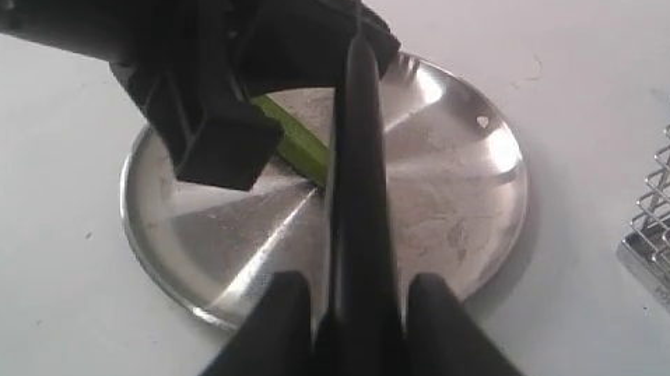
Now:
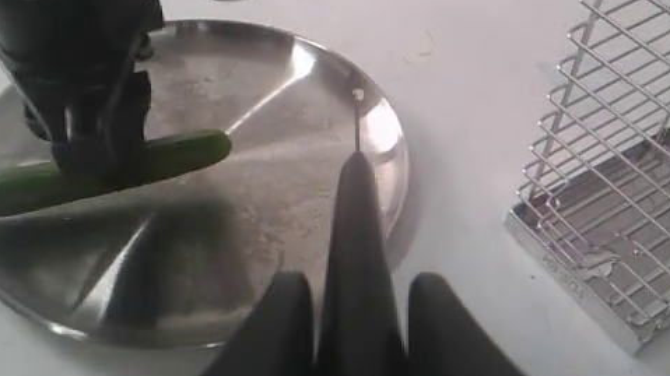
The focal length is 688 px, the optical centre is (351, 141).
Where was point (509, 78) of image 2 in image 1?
[622, 106]
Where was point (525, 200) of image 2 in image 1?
[638, 230]
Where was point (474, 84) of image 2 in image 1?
[586, 111]
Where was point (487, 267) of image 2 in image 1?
[599, 295]
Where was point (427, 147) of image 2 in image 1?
[538, 173]
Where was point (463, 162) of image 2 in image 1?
[575, 190]
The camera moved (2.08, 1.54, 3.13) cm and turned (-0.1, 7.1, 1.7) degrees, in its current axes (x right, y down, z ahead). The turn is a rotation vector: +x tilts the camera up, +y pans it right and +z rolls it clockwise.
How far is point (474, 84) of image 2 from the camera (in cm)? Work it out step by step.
Same point in image 1: (586, 111)
Lens distortion: small
Without the rotation = (586, 111) rotated by (0.1, -7.1, -1.7) degrees = (493, 105)
Shift in y = 105 − 84 = 21 px
Pixels from centre = 105 − 141 = -36 px
Depth = (focal length × move down − pixels from centre × move ahead) ÷ shift = (688 × 1.54 − (-36) × 3.13) ÷ 21 = (1059.52 − (-112.68)) ÷ 21 = 1172.2 ÷ 21 = 55.8 cm
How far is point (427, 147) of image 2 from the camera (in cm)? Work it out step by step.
Same point in image 1: (538, 173)
Lens distortion: small
Without the rotation = (538, 173) rotated by (0.1, -7.1, -1.7) degrees = (450, 167)
Shift in x = 450 − 427 = 23 px
Pixels from centre = 450 − 351 = 99 px
Depth = (focal length × move right − pixels from centre × move ahead) ÷ shift = (688 × 2.08 − 99 × 3.13) ÷ 23 = (1431.04 − 309.87) ÷ 23 = 1121.17 ÷ 23 = 48.7 cm
